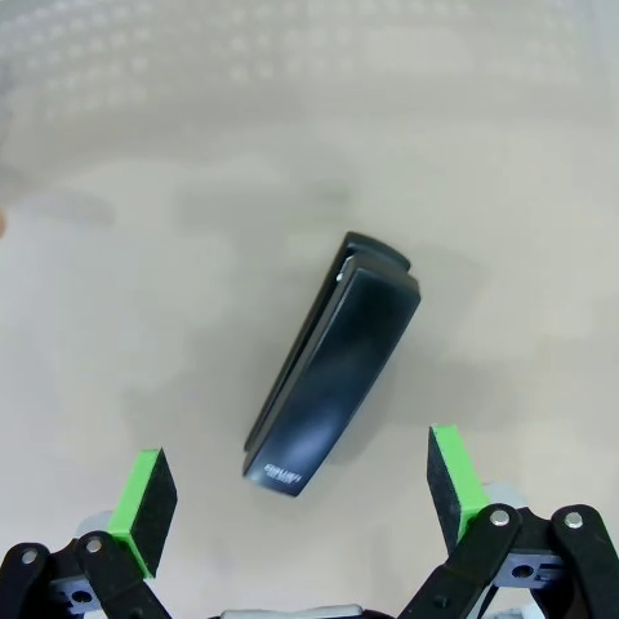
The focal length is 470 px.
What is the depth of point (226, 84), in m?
0.197
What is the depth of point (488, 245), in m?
0.205
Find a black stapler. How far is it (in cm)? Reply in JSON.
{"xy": [366, 302], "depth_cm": 16.2}
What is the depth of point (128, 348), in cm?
23.0
